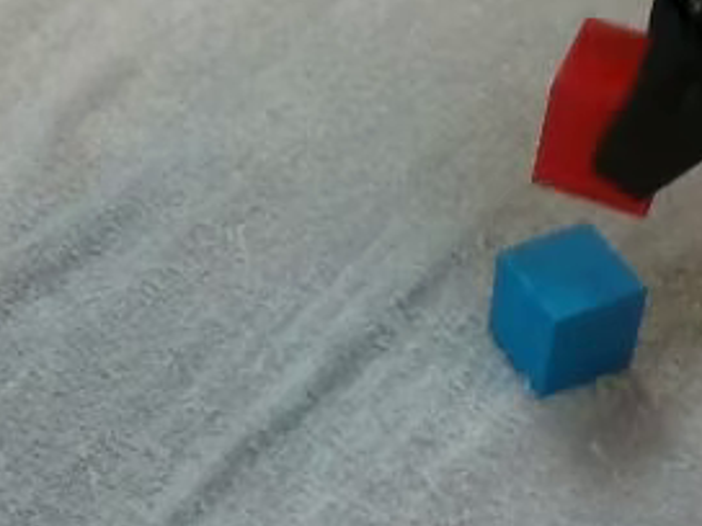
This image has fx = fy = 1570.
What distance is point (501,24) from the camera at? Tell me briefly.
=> It's roughly 75.1 cm from the lens.
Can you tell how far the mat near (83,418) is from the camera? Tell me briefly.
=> Estimated at 56.4 cm.
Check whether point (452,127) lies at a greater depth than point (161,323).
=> yes
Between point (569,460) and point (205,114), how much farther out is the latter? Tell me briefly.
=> Close to 13.4 cm.
